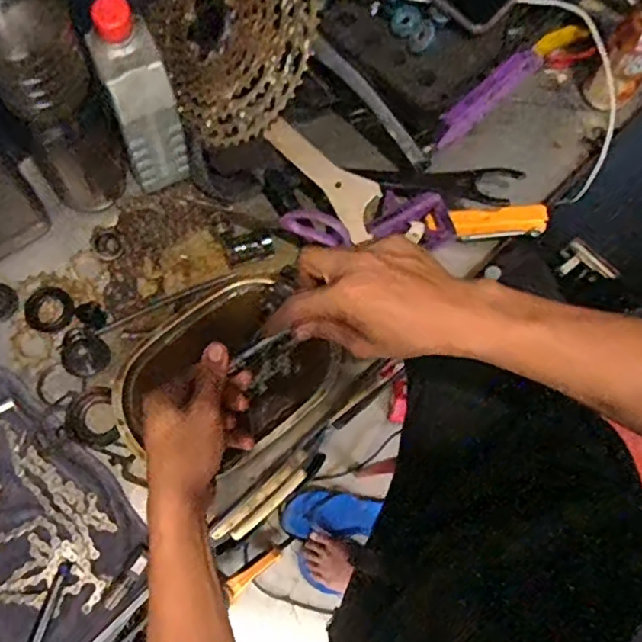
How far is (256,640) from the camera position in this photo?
4.008ft

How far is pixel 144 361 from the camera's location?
0.57 meters

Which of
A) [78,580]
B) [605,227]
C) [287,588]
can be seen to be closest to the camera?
[78,580]

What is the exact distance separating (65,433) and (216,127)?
13.15 inches

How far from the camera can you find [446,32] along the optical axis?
631 mm

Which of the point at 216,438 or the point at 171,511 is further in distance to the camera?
the point at 216,438

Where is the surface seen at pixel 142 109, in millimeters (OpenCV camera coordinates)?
(-154, -176, 534)

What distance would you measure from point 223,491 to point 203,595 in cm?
14.6

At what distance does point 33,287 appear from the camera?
0.61 meters

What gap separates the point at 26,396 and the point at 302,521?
2.839 ft

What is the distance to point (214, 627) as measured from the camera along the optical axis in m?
0.39

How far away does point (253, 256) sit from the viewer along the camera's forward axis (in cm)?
63.0

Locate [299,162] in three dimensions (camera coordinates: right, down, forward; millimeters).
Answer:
(-24, -152, 624)

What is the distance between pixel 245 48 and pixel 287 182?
4.79 inches

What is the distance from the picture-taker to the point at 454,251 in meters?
0.67

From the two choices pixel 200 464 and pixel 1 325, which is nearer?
pixel 200 464

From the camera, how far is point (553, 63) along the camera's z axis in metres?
0.73

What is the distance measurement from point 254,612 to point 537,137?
1058 millimetres

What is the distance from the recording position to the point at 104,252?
0.62 metres

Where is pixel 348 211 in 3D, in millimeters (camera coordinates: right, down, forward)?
(24, -103, 613)

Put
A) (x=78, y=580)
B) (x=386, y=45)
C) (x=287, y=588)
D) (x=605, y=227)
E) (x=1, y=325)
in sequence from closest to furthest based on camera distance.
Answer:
(x=78, y=580) → (x=1, y=325) → (x=386, y=45) → (x=605, y=227) → (x=287, y=588)

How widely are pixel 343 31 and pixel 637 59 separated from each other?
281mm

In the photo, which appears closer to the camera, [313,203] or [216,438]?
[216,438]
